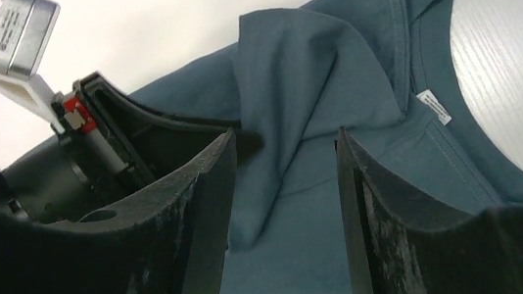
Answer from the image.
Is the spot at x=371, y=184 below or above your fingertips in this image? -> below
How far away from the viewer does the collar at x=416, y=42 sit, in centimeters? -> ~28.8 cm
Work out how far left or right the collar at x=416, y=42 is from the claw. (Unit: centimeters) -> 9.3 cm right
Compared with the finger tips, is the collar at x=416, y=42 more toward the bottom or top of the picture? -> top
